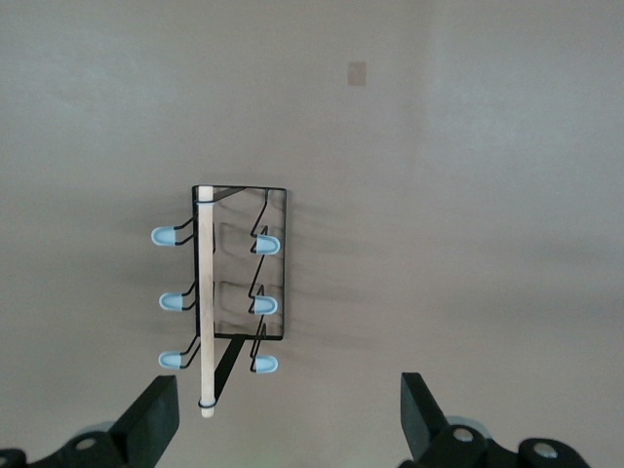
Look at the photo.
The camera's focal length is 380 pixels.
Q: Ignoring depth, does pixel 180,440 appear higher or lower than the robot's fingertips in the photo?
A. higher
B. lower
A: B.
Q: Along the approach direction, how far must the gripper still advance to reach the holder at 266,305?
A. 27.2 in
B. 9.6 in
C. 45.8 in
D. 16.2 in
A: B.
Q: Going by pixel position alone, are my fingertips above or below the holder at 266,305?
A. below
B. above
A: A.
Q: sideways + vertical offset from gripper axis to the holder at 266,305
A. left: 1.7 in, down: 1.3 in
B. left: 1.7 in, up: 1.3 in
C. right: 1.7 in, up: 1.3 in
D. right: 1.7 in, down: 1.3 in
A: A.
